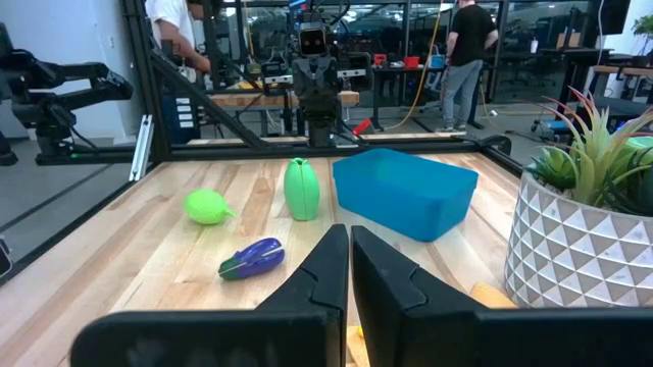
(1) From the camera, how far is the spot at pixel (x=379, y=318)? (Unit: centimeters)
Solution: Roughly 8.0 cm from the viewpoint.
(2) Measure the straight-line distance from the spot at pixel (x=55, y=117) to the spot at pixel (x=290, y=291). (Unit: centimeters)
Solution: About 87.8 cm, straight-line.
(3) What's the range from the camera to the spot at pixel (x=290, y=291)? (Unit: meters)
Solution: It's about 0.066 m away.
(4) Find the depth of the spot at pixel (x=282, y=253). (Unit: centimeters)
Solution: The depth is 38.1 cm.
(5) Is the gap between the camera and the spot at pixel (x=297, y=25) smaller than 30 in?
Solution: Yes
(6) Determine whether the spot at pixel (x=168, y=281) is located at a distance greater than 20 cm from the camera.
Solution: Yes
